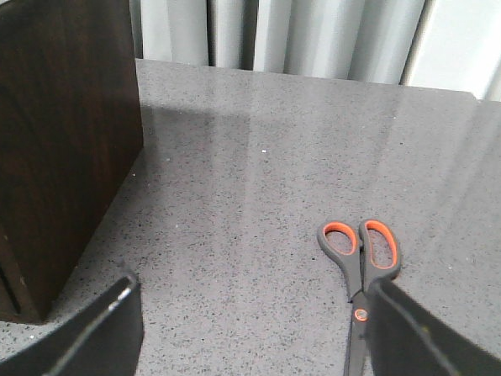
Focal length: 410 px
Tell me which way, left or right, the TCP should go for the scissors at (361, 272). right
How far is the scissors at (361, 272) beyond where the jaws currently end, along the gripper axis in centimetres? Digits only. 21.9
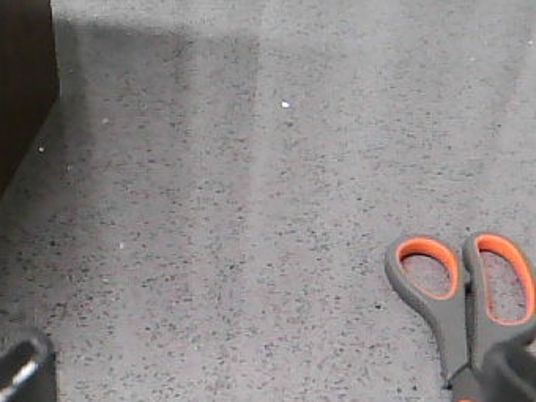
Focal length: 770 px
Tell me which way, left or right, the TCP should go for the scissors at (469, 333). right
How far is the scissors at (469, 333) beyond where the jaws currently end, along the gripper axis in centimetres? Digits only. 21.8
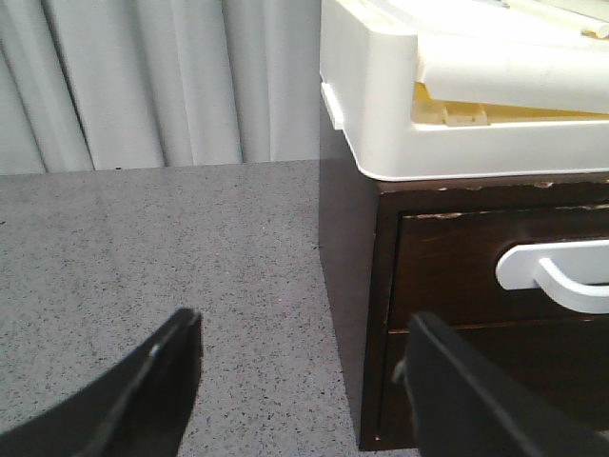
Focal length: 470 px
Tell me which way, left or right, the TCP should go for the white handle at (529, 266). right
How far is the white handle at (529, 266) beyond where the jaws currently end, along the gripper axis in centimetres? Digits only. 13.3
